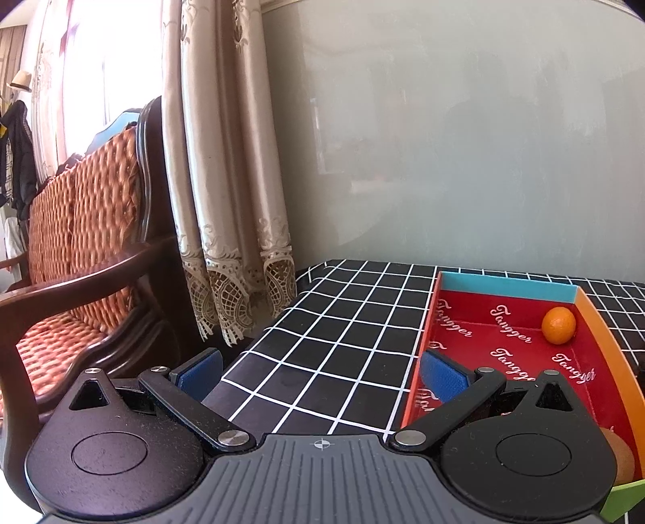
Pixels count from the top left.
Pixel [180, 322] sits 60.6 centimetres from the camera.
The estimated depth of pixel [210, 334] from the camera is 56.2 centimetres.
Pixel [446, 50] appears at a camera distance of 36.0 centimetres.
